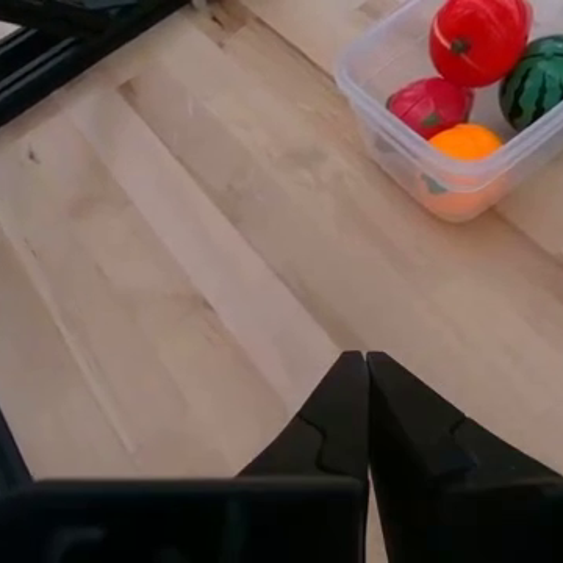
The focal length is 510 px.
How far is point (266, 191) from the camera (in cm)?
37.0
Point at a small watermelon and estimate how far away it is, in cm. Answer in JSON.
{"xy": [541, 74], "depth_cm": 29.9}
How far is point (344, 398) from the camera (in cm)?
8.0
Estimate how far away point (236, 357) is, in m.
0.321
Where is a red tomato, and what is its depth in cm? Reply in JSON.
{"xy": [480, 36], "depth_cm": 29.2}
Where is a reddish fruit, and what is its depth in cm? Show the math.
Location: (429, 107)
Edges: (420, 80), (443, 128)
Apparent size = sqrt((443 - 420)^2 + (128 - 80)^2) = 53 px
Actual size ≈ 3.5 cm
Distance = focal length * actual size / apparent size = 510 * 3.5 / 53 = 33.7 cm
